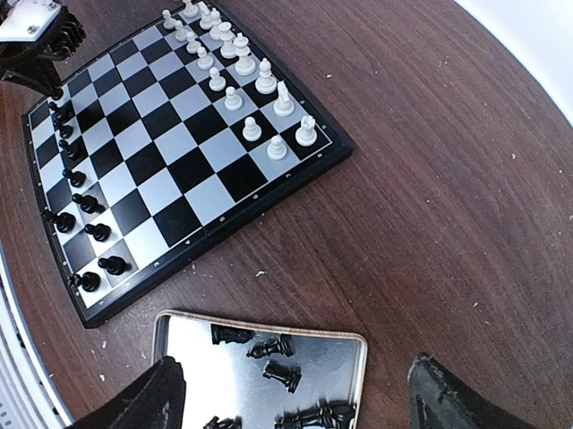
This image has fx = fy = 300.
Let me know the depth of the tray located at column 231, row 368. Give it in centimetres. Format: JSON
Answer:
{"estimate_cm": 21.8}
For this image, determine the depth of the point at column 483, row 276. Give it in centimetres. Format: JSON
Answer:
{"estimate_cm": 24.1}
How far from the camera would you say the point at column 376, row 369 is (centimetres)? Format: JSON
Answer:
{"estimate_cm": 22.0}
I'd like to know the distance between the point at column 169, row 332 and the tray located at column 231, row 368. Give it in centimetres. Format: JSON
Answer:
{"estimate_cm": 5.9}
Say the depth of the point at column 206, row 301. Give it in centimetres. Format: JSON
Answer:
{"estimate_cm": 23.2}
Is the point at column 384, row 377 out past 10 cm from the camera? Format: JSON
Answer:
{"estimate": true}
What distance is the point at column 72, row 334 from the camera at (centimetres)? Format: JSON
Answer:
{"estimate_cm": 21.8}
